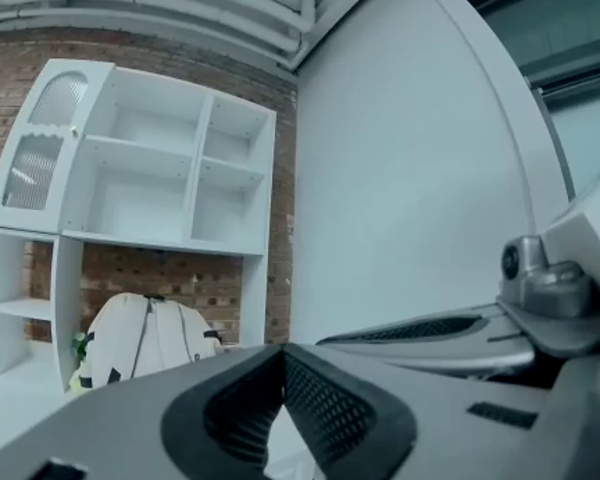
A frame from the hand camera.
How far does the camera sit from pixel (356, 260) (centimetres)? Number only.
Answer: 81.8
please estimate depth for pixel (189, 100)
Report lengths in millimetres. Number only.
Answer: 735
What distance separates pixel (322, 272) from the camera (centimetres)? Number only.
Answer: 97.1
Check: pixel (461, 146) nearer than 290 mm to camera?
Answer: No
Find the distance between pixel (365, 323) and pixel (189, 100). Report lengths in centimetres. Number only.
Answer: 115.8
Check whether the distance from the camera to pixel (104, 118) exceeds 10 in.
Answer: Yes
